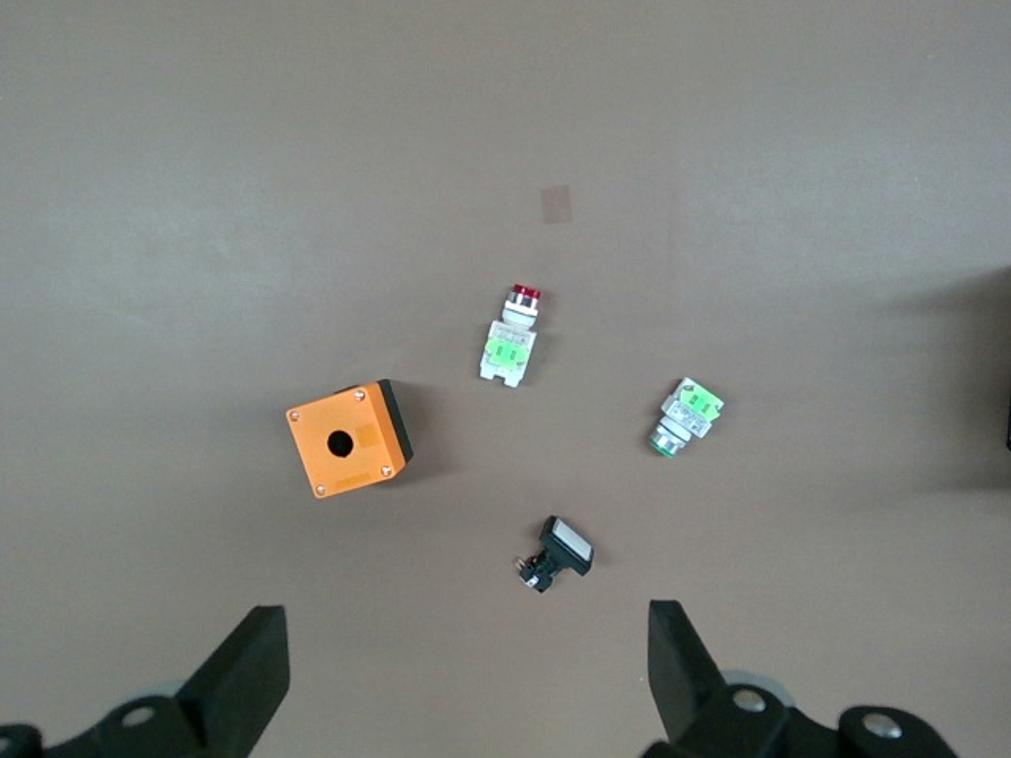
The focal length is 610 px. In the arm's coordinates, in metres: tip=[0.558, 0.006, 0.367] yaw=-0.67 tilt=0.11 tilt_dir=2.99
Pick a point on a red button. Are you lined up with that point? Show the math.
Red button: pixel (514, 340)
Where the gripper would land: (539, 396)
Gap right in the picture ≈ -0.020 m
Gap up in the picture ≈ 0.051 m
Picture right, in the arm's axes = (cos(yaw), sin(yaw)) = (cos(-0.67), sin(-0.67)) = (0.784, -0.621)
Picture up, in the arm's axes = (-sin(yaw), cos(yaw)) = (0.621, 0.784)
Move = gap right × picture right + gap up × picture up = -0.020 × (0.784, -0.621) + 0.051 × (0.621, 0.784) = (0.016, 0.052) m
Goal = tip + move = (0.558, 0.006) + (0.016, 0.052) = (0.574, 0.058) m
Length of the move = √(0.016² + 0.052²) = 0.054 m
Lined up (within 0.02 m)? 0.054 ≥ 0.02, so no
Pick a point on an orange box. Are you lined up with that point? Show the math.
Orange box: pixel (349, 441)
Where the gripper would land: (539, 396)
Gap right in the picture ≈ -0.151 m
Gap up in the picture ≈ -0.027 m
Picture right, in the arm's axes = (cos(yaw), sin(yaw)) = (cos(-0.67), sin(-0.67)) = (0.784, -0.621)
Picture up, in the arm's axes = (-sin(yaw), cos(yaw)) = (0.621, 0.784)
Move = gap right × picture right + gap up × picture up = -0.151 × (0.784, -0.621) + (-0.027) × (0.621, 0.784) = (-0.135, 0.073) m
Goal = tip + move = (0.558, 0.006) + (-0.135, 0.073) = (0.423, 0.079) m
Length of the move = √((-0.135)² + 0.073²) = 0.153 m
Lined up (within 0.02 m)? 0.153 ≥ 0.02, so no
